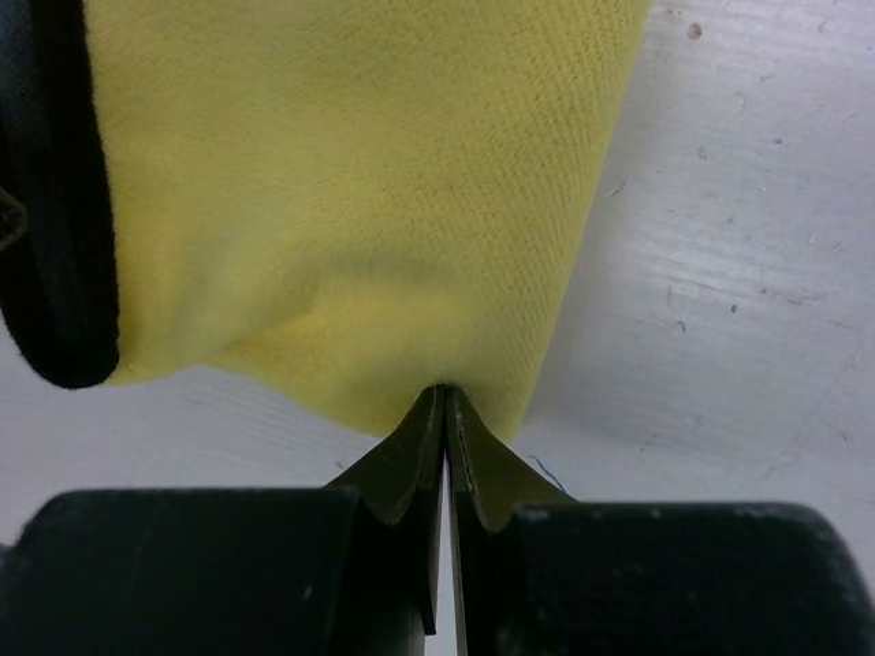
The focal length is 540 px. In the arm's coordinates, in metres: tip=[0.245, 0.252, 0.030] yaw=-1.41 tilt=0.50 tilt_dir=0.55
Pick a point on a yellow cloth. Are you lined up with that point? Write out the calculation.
Yellow cloth: at (353, 181)
Where the gripper would land: (457, 369)
Offset right in the image ≈ -0.022 m
Offset up in the image ≈ 0.059 m
Image right, in the arm's axes = (cos(yaw), sin(yaw)) = (cos(-1.41), sin(-1.41)) = (0.160, -0.987)
Image up, in the arm's axes = (-sin(yaw), cos(yaw)) = (0.987, 0.160)
Move = offset right × image right + offset up × image up = -0.022 × (0.160, -0.987) + 0.059 × (0.987, 0.160) = (0.055, 0.031) m
Goal = tip + move = (0.245, 0.252) + (0.055, 0.031) = (0.300, 0.283) m
Distance to move = √(0.055² + 0.031²) = 0.063 m
Lined up (within 0.02 m)? 0.063 ≥ 0.02, so no
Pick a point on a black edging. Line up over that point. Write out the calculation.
Black edging: at (59, 293)
Where the gripper would land: (457, 369)
Offset right in the image ≈ -0.104 m
Offset up in the image ≈ 0.030 m
Image right, in the arm's axes = (cos(yaw), sin(yaw)) = (cos(-1.41), sin(-1.41)) = (0.160, -0.987)
Image up, in the arm's axes = (-sin(yaw), cos(yaw)) = (0.987, 0.160)
Move = offset right × image right + offset up × image up = -0.104 × (0.160, -0.987) + 0.030 × (0.987, 0.160) = (0.013, 0.107) m
Goal = tip + move = (0.245, 0.252) + (0.013, 0.107) = (0.258, 0.359) m
Distance to move = √(0.013² + 0.107²) = 0.108 m
Already lined up (within 0.02 m)? 0.108 ≥ 0.02, so no
